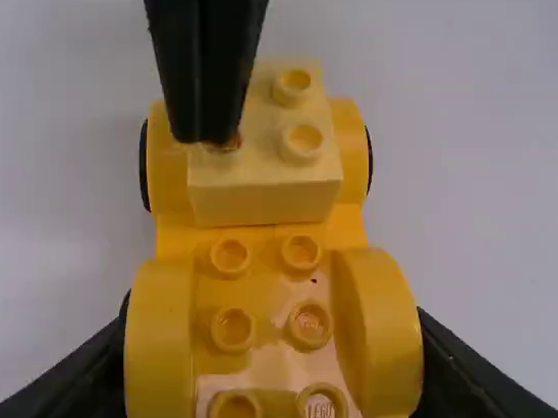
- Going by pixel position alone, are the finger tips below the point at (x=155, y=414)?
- no
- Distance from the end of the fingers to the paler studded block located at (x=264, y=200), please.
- 34mm
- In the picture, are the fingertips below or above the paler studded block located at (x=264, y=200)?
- below
